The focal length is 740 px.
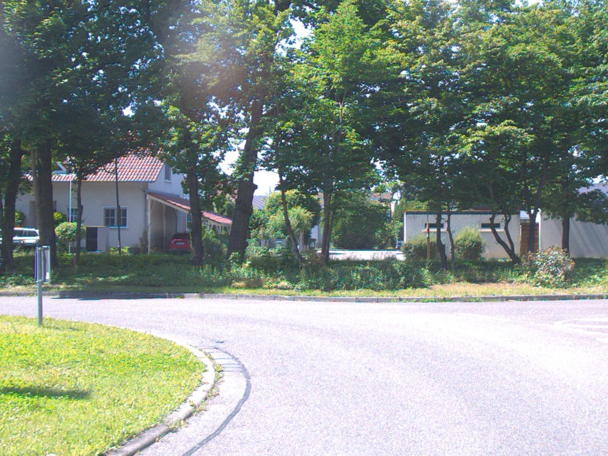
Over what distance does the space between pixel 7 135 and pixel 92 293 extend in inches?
328

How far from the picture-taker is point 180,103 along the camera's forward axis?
76.1 ft

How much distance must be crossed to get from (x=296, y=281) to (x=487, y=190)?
31.5 ft

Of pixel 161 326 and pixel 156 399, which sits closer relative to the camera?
pixel 156 399

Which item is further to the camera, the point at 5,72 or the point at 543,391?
the point at 5,72

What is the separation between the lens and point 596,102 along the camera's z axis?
70.2 feet

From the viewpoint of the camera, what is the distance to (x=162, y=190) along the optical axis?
46.3 metres

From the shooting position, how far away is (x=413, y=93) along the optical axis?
25.2 m

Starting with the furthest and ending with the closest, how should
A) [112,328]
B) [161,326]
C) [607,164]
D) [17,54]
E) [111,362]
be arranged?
[607,164]
[17,54]
[161,326]
[112,328]
[111,362]

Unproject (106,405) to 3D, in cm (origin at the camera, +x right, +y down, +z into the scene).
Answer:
(-157, 134, 601)

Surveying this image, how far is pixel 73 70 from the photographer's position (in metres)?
24.6

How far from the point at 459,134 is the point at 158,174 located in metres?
26.1

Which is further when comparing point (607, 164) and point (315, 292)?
point (607, 164)

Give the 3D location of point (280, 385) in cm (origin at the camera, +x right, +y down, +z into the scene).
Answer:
(-23, 148, 731)

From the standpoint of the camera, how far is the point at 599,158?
2655 centimetres

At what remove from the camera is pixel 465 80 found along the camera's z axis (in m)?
21.4

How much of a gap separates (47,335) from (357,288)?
9.75 metres

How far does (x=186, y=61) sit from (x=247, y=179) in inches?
133

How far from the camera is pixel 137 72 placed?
2527 centimetres

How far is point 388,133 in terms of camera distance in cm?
2610

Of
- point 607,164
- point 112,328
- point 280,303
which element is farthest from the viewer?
point 607,164

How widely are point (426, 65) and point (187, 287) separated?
353 inches

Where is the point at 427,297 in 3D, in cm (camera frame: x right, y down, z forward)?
(291, 157, 1722)
